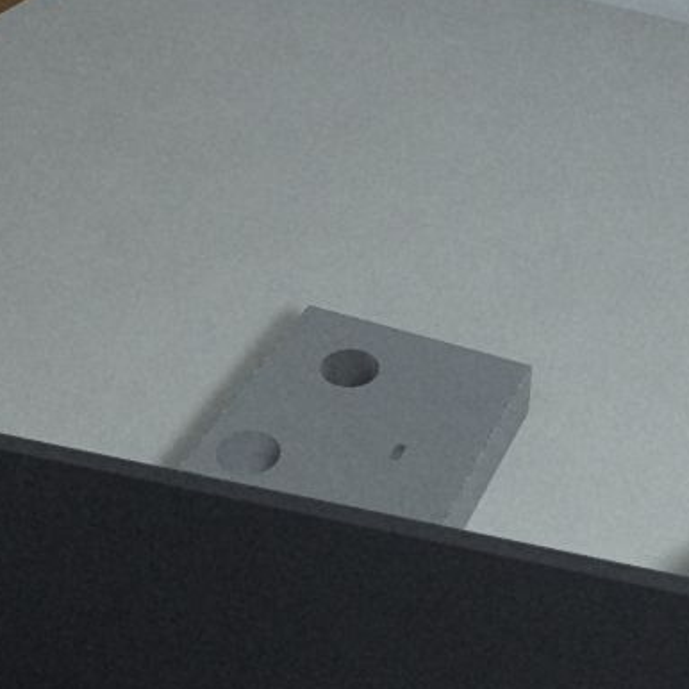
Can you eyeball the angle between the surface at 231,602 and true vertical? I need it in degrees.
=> Approx. 0°.
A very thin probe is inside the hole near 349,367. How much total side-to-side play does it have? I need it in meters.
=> Approx. 0.03 m.
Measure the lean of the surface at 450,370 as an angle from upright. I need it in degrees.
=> Approx. 90°.
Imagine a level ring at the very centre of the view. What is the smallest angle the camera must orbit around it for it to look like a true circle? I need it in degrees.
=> Approx. 51°.
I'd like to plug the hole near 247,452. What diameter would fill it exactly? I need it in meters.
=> Approx. 0.03 m.
